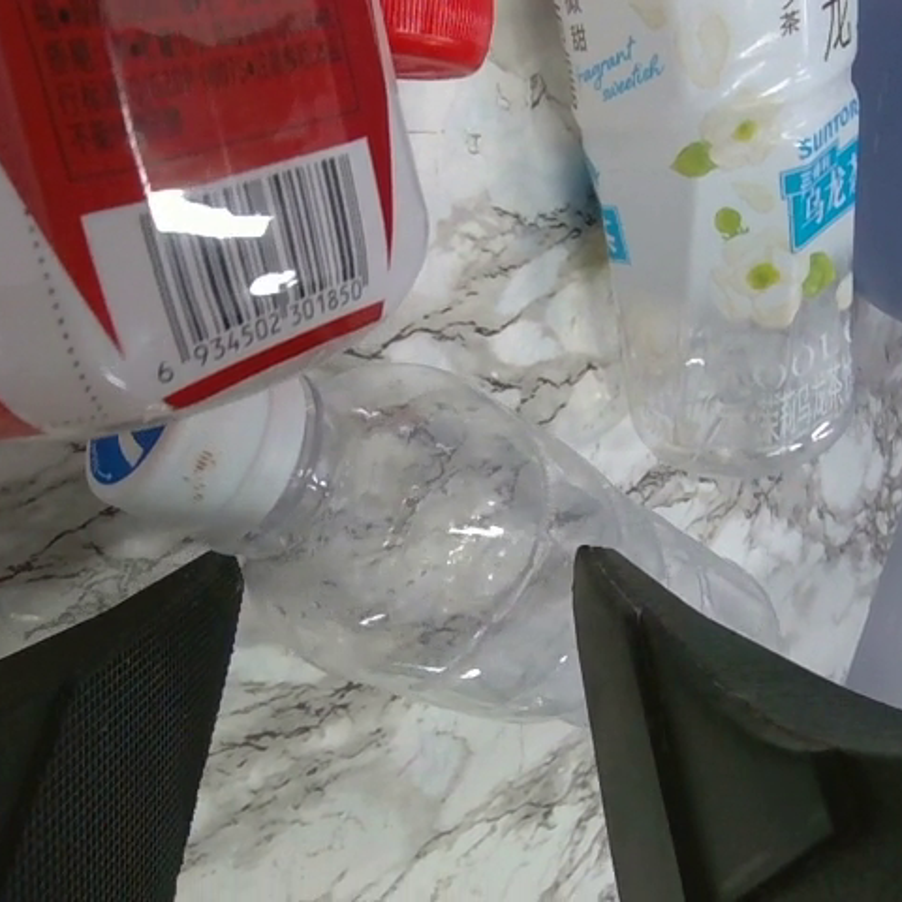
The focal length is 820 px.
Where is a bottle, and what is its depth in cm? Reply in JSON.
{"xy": [713, 89], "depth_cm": 16.6}
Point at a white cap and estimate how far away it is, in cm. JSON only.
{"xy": [198, 470], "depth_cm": 11.3}
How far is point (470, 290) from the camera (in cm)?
20.3
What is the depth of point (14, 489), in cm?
13.8
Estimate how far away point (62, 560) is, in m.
0.148
